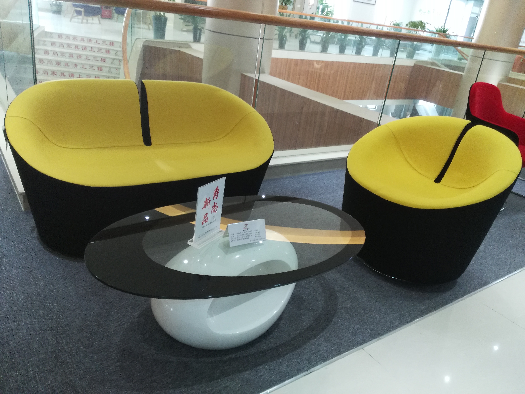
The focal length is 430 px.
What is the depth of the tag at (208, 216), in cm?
147.2
